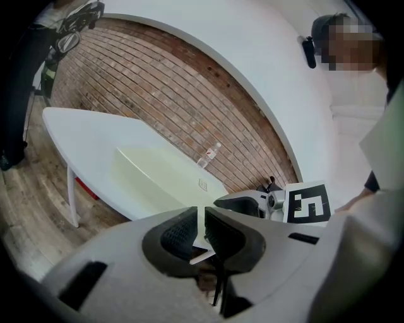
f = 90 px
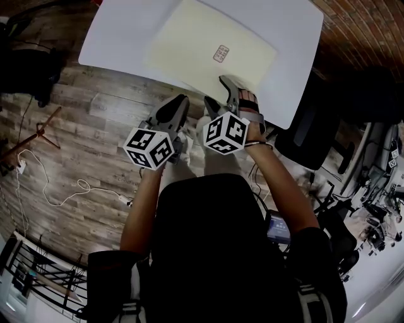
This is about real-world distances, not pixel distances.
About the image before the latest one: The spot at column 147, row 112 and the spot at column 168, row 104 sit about 0.154 m from each other.
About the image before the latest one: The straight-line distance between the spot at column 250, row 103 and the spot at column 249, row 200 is 0.800 m.
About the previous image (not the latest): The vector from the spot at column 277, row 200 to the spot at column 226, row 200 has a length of 0.104 m.
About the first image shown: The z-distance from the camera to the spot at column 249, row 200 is 0.166 m.
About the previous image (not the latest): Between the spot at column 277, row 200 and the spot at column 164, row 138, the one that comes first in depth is the spot at column 277, row 200.
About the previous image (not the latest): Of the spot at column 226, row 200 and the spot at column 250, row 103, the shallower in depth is the spot at column 226, row 200.
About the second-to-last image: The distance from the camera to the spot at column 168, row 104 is 0.588 m.
